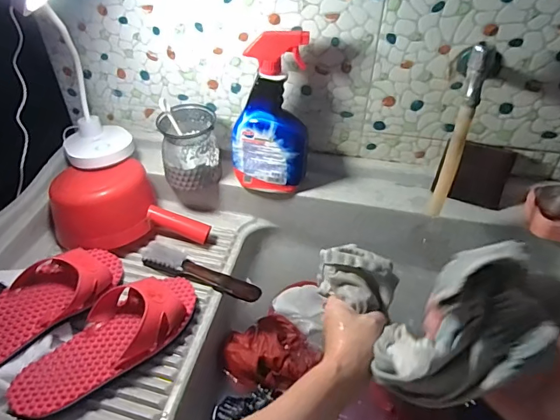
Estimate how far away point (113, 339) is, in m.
0.538
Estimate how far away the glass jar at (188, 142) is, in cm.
76.4
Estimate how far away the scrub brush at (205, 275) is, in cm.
68.0
